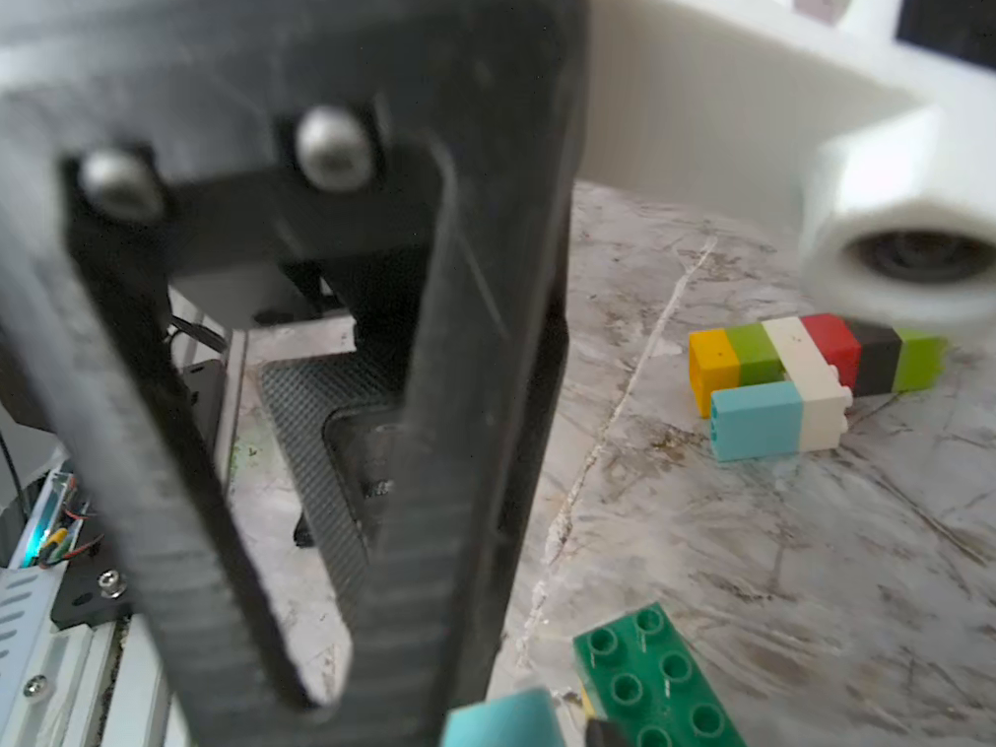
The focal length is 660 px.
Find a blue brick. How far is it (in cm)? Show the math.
Pixel: (755, 414)
Endpoints: (712, 426), (801, 415)
Apparent size = √((801 - 712)² + (426 - 415)²) = 90 px
Actual size ≈ 4.1 cm
Distance = focal length × actual size / apparent size = 660 × 4.1 / 90 = 30.1 cm
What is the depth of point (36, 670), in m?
0.320
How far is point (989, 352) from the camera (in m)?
0.353
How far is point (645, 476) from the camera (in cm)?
33.8
